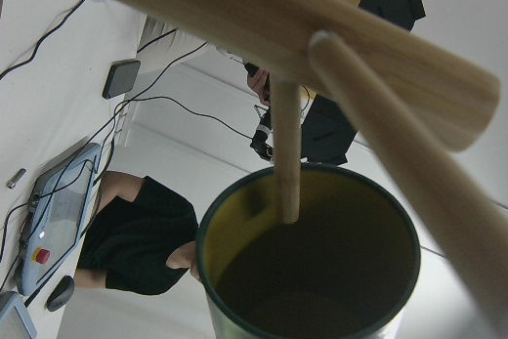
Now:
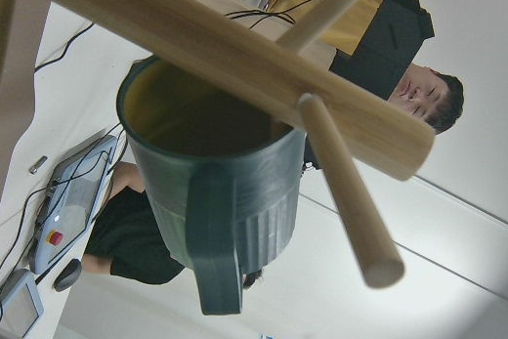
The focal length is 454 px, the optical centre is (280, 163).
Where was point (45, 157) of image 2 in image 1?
[23, 170]
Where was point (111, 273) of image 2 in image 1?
[107, 286]
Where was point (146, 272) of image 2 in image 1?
[143, 282]
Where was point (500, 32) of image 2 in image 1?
[487, 15]
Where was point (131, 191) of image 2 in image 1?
[121, 201]
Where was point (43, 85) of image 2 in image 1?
[13, 91]
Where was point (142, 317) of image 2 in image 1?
[142, 329]
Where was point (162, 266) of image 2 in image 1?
[159, 274]
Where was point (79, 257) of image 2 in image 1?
[71, 273]
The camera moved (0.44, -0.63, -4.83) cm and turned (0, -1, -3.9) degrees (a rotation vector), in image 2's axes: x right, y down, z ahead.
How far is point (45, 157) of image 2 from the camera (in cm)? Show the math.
Match in image 1: (23, 170)
Lens distortion: small
With the camera's turn undone = (23, 170) rotated by (0, 1, 3.9) degrees = (33, 153)
Parallax in x = 33 - 45 = -12 px
Pixels from centre = 33 - 280 = -247 px
Depth = (focal length × move right - pixels from centre × move ahead) / parallax = (454 × 0.44 - (-247) × (-4.83)) / (-12) = (199.76 - 1193.01) / (-12) = -993.25 / (-12) = 82.8 cm
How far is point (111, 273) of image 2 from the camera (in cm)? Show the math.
Match in image 1: (107, 286)
Lens distortion: small
With the camera's turn undone = (107, 286) rotated by (0, 1, 3.9) degrees = (108, 273)
Parallax in x = 108 - 111 = -3 px, too small to triangulate
Estimated depth ≈ 182.4 cm
